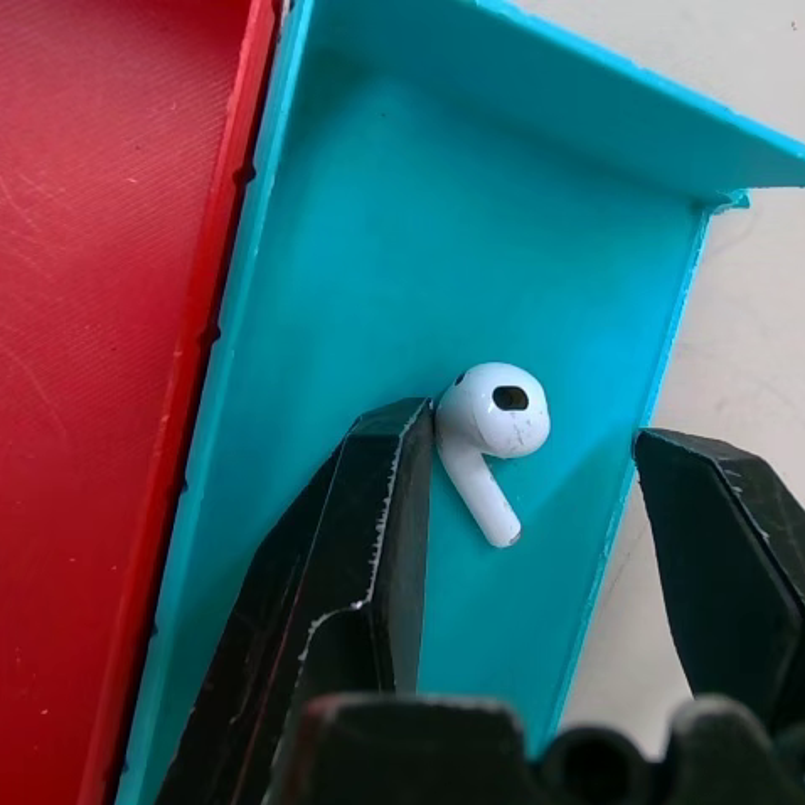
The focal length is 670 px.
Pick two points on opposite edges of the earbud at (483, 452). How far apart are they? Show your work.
True size ~ 2.4 cm
Edges: (468, 507), (508, 366)
Apparent size = sqrt((508 - 468)**2 + (507 - 366)**2) = 147 px
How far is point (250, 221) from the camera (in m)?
0.074
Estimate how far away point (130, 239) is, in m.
0.096
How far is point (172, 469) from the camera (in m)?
0.076
